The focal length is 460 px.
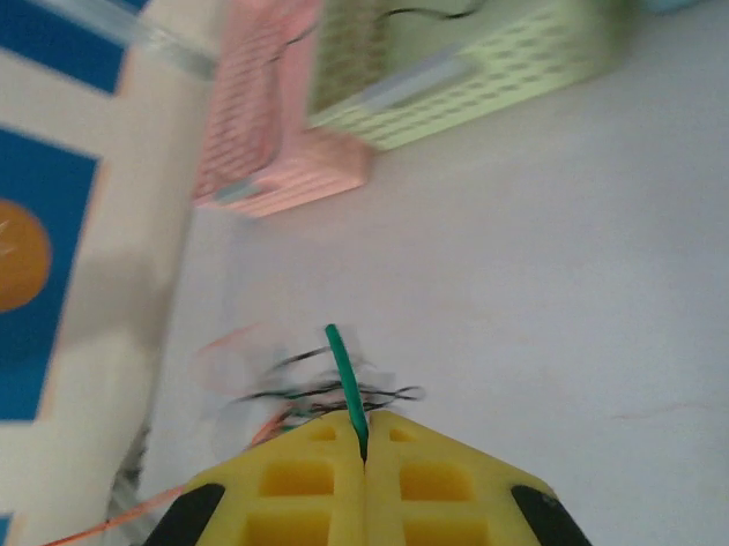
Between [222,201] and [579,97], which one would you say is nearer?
[579,97]

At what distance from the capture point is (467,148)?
33.1 centimetres

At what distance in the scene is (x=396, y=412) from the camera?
0.325 meters

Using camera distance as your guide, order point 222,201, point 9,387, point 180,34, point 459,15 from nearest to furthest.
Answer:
1. point 459,15
2. point 222,201
3. point 9,387
4. point 180,34

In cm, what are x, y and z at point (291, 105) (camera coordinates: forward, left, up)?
(53.9, 8.7, 20.0)

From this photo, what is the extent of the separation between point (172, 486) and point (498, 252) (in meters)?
0.511

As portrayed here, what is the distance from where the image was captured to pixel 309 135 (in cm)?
35.8

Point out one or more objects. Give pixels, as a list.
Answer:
- green wire (344,371)

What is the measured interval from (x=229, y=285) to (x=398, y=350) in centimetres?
30.2

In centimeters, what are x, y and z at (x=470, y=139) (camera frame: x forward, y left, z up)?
(33.0, -7.7, 9.8)

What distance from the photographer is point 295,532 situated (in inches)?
2.39

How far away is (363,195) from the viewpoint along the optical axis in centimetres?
40.8

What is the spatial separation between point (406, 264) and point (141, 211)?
58.9 centimetres

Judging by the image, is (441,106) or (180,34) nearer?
(441,106)

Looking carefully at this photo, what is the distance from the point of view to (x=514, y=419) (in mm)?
261

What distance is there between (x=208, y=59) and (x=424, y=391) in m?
0.777

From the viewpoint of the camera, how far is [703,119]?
22.4 centimetres

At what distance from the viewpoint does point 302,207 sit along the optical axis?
480mm
